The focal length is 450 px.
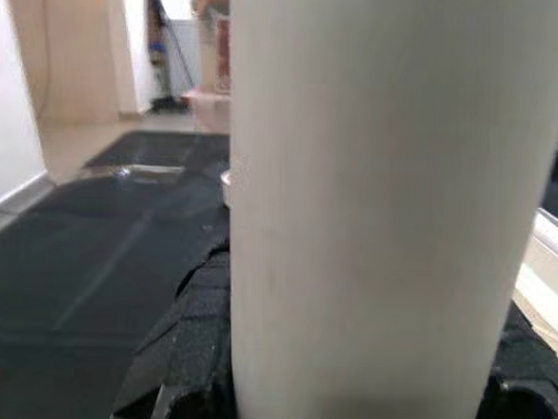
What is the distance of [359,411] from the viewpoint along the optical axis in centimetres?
5.4

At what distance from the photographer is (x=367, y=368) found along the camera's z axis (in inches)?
2.06

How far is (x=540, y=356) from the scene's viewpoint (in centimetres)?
6.3

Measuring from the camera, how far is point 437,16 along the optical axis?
4.1 centimetres

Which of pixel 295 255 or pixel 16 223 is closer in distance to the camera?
pixel 295 255

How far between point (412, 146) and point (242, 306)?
0.03 meters

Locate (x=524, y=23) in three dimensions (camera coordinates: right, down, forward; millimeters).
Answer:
(24, -18, 42)

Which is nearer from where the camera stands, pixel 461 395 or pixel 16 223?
pixel 461 395

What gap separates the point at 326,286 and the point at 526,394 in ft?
0.10

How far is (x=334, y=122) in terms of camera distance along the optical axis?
0.05 m

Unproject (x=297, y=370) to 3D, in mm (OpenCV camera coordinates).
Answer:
(2, 19, 54)

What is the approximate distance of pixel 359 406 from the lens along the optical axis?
0.177 feet

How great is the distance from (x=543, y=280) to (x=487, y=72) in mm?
369

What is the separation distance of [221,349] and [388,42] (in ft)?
0.15

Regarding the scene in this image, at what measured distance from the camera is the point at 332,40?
44mm

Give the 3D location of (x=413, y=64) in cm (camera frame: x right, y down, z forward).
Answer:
(1.3, -1.4, 4.3)

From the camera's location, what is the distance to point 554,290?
34.1 centimetres

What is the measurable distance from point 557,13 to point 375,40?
1.8 centimetres

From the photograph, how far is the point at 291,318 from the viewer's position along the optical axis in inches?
2.06

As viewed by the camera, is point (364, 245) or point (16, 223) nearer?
point (364, 245)

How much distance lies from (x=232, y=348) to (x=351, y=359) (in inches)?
0.67
